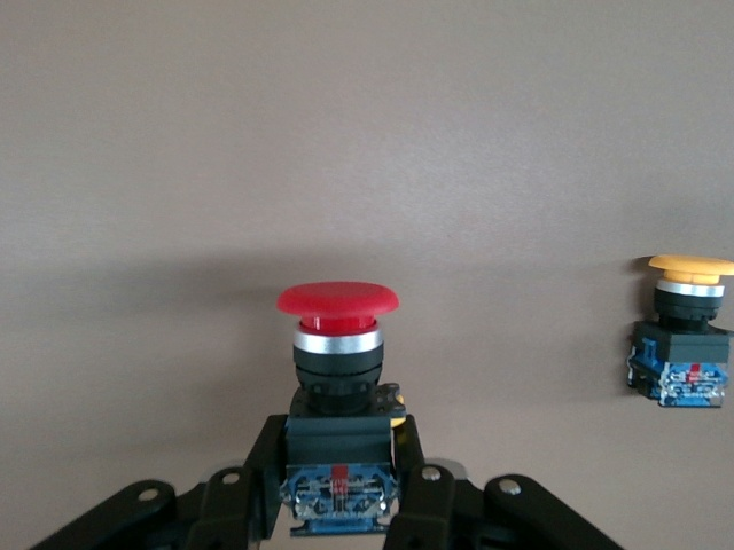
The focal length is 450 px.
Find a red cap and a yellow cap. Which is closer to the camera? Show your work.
Red cap: pixel (335, 308), depth ≈ 13.5 cm
Yellow cap: pixel (694, 269), depth ≈ 22.0 cm
Comparison: 13.5 < 22.0
Closer to the camera: red cap
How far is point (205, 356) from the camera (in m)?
0.242
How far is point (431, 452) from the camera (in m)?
0.253
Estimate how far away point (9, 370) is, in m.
0.239
